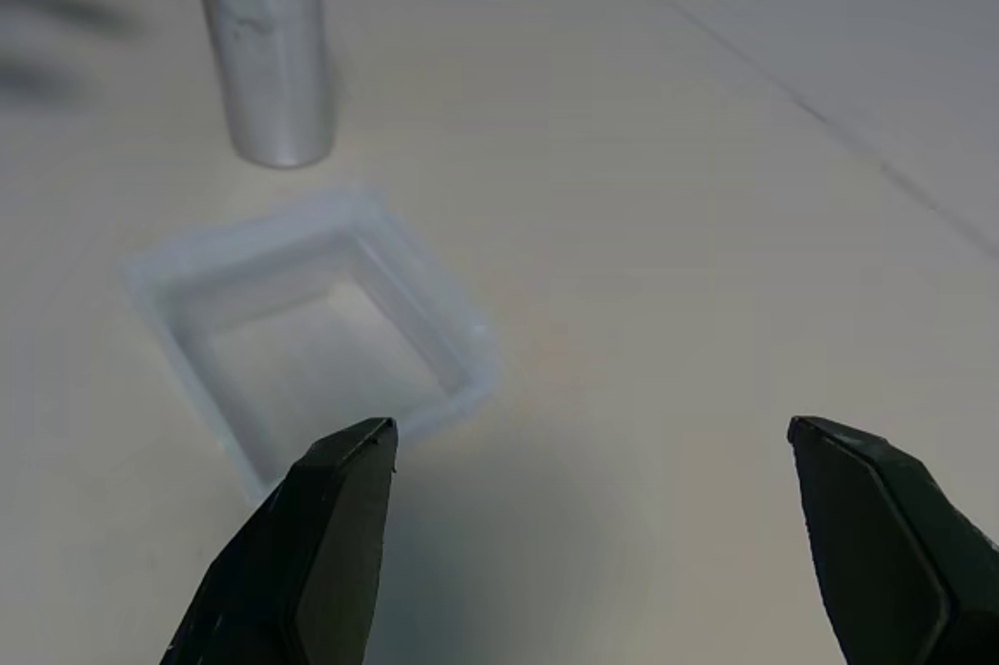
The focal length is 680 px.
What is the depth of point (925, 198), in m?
0.445
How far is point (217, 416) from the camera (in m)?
0.259
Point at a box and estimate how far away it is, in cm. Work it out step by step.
Location: (315, 335)
Endpoints: (184, 381), (452, 278)
Span in the image = √((452 - 184)² + (381 - 278)²) = 287 px
Physical span ≈ 12.2 cm
Distance from the camera = focal length × physical span / span in the image = 680 × 12.2 / 287 = 28.9 cm
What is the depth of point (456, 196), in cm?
36.4
